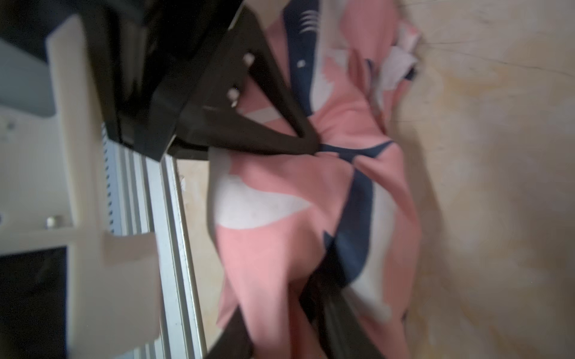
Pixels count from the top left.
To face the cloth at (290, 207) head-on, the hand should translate 0.000 metres to the right and 0.043 metres up.
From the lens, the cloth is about 0.078 metres away.
